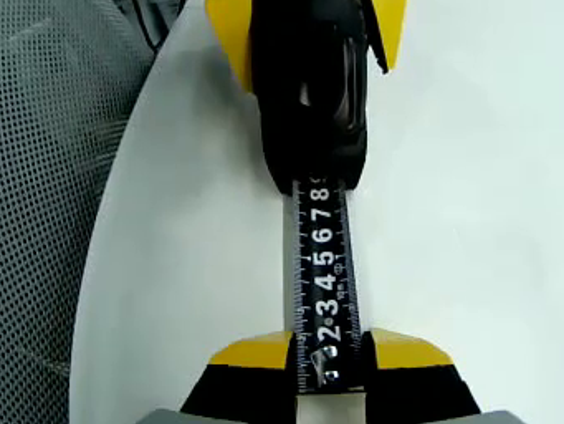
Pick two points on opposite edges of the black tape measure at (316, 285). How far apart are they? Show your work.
Physical size: about 2.3 cm
Opposite edges: (294, 287), (355, 284)
Size in the image = sqrt((355 - 294)^2 + (287 - 284)^2) = 61 px
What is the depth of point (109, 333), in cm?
12.3
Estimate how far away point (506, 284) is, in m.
0.133
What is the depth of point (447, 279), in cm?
13.7
